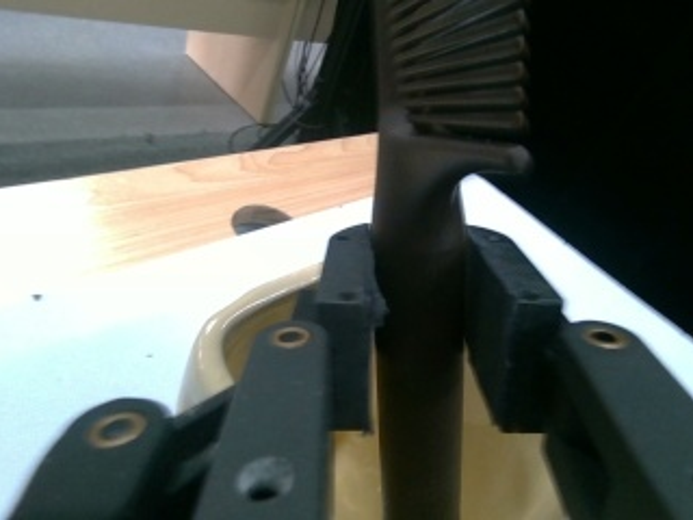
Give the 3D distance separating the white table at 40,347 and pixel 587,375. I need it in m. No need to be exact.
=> Estimated: 0.21 metres.
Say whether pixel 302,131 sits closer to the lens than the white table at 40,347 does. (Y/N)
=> N
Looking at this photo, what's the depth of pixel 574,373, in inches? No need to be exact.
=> I'd estimate 3 inches.
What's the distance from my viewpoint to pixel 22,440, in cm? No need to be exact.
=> I'd say 17 centimetres.
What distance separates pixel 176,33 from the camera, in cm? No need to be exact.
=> The depth is 226 centimetres.
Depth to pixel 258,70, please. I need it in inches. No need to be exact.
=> The camera is 72 inches from pixel 258,70.
